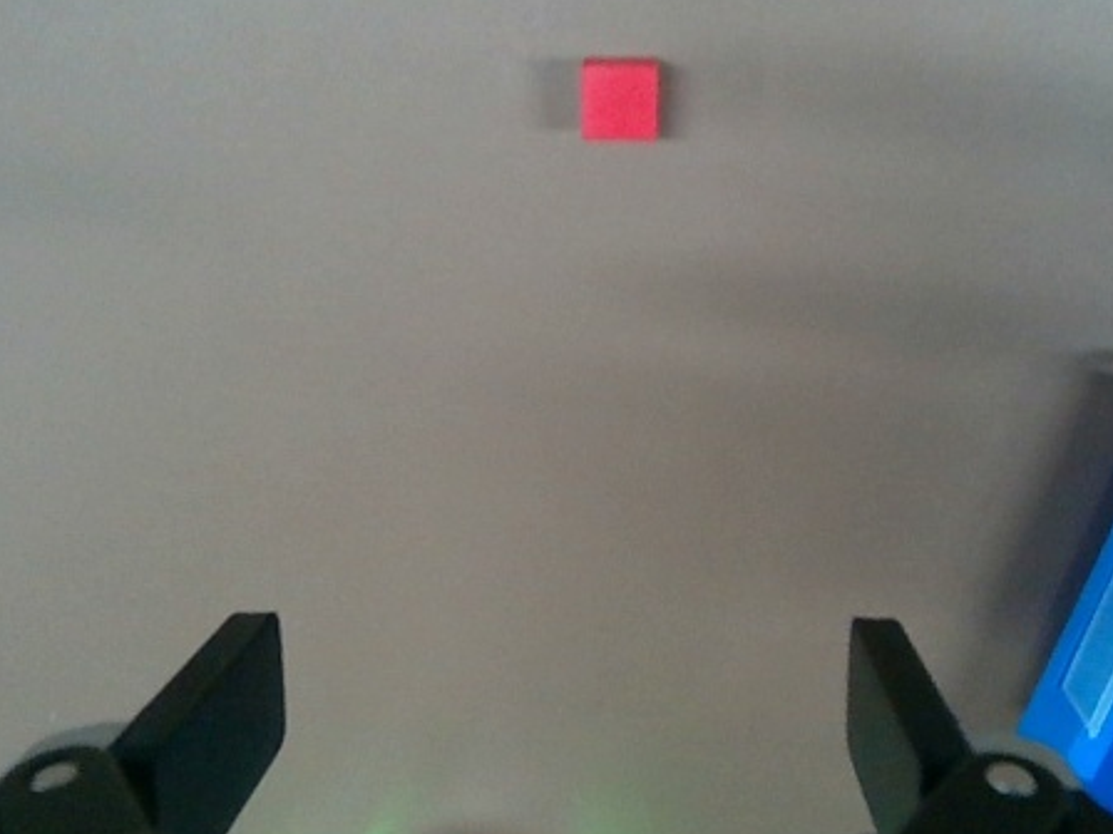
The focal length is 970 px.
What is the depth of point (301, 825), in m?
0.638
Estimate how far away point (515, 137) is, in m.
0.472
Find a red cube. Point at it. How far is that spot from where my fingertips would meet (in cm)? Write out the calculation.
Where the fingertips would meet: at (568, 679), depth ≈ 16.4 cm
Red cube: at (617, 83), depth ≈ 43.8 cm
Ahead = object depth - fingertip depth = 43.8 - 16.4 = 27.4 cm
Right of the fingertips ≈ 0.5 cm
Down from the fingertips ≈ -16.8 cm
Distance = sqrt(ahead^2 + right^2 + down^2) = sqrt(27.4^2 + 0.5^2 + (-16.8)^2) = 32.1 cm
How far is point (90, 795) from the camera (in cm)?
10.1
